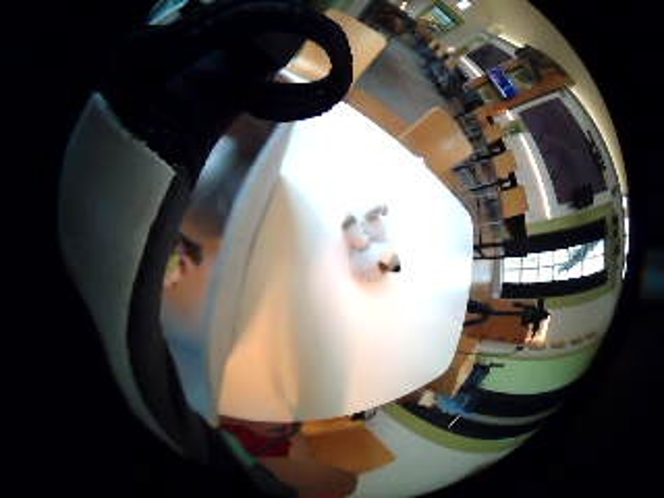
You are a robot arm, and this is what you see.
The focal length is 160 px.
the spot at pixel column 362, row 297 camera distance = 11.6in
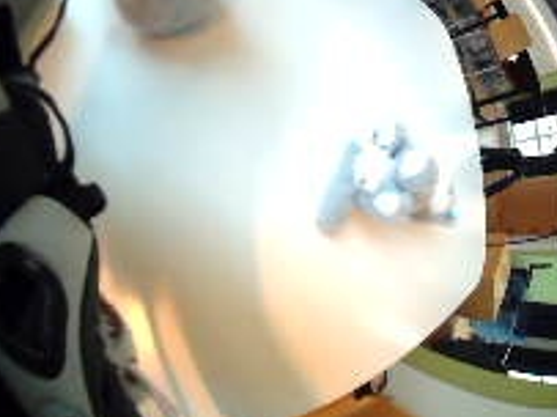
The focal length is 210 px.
the spot at pixel column 336, row 160 camera distance = 6.7in
